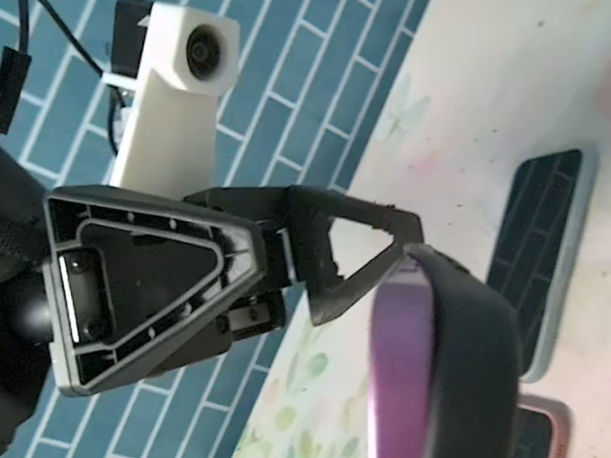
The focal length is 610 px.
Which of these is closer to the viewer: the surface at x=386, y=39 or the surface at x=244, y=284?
surface at x=244, y=284
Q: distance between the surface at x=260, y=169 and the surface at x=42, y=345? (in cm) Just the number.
50.5
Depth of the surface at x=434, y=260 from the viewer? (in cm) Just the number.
7.7
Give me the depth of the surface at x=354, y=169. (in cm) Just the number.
82.4
